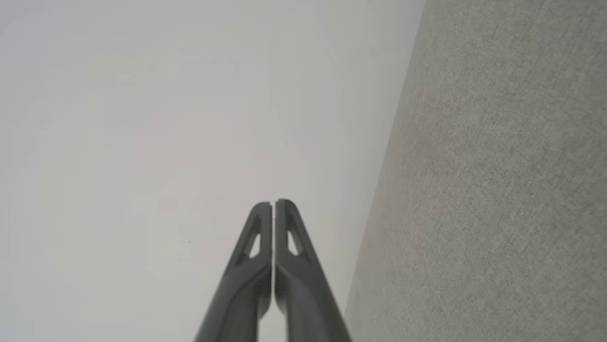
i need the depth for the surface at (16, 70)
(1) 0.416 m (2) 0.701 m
(1) 0.416 m
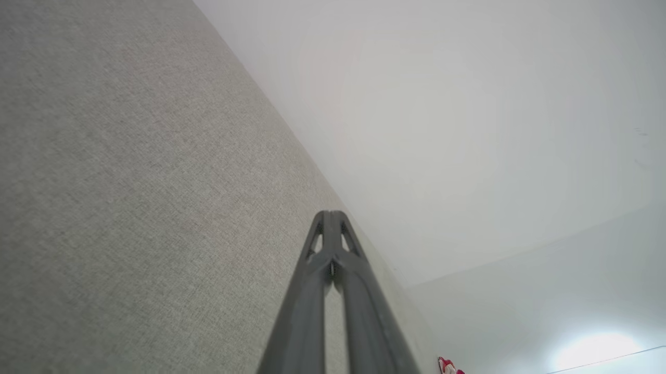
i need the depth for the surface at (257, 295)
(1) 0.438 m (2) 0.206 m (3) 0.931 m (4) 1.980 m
(2) 0.206 m
